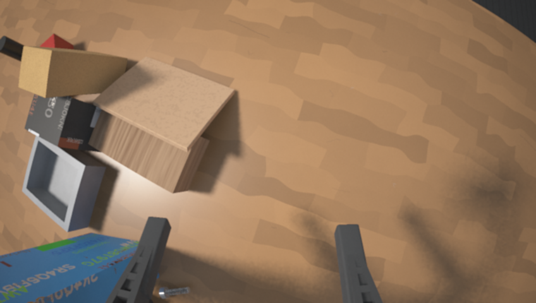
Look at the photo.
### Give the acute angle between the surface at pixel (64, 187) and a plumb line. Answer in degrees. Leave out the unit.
90

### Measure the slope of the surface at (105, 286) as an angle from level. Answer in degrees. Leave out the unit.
90

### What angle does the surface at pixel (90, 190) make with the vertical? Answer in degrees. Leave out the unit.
0

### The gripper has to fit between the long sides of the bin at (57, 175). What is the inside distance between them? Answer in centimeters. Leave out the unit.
6

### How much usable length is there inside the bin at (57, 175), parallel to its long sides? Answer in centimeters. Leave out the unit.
7

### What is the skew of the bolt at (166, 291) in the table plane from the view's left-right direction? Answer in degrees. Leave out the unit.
15

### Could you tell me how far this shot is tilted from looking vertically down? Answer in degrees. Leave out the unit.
6

